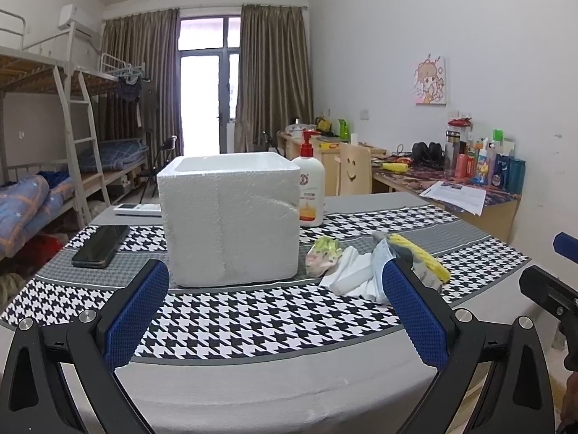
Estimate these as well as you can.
Rotate the picture 90 degrees anticlockwise: which edge, top or bottom, is the black phone now closer to?
bottom

For the white remote to be kept by the crop, which half of the frame should be trimmed off, left or right?
right

In a pixel editor, which arrow, right or left, would you hold to drag a marker placed on the black phone over to the pump bottle located at (310, 186)?
right

If the pump bottle located at (310, 186) and the white remote swapped places, would the pump bottle located at (310, 186) end up farther left in the picture?
yes

